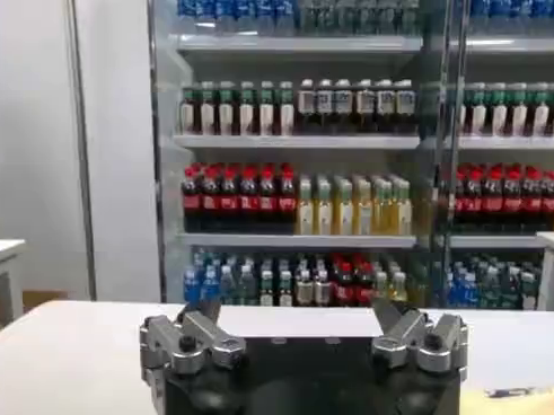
Taking depth into account, the surface at (8, 28) and the surface at (493, 179) are 2.41 metres apart.
The camera is separated from the surface at (220, 133) by 1.39 metres.
Measured point to point, the surface at (220, 133) and the surface at (22, 186) are 1.37 metres apart.
From the surface at (374, 32) to the surface at (151, 226) it is 1.46 metres.
Between the surface at (374, 32) and the surface at (151, 226), the nearer to the camera turns out to be the surface at (374, 32).
The z-distance from the camera to the surface at (399, 263) is 1.52 metres.
Along the camera's viewing axis, the surface at (8, 28) is 1.93 metres out.
The z-distance from the camera to the surface at (493, 179) is 1.37 metres.
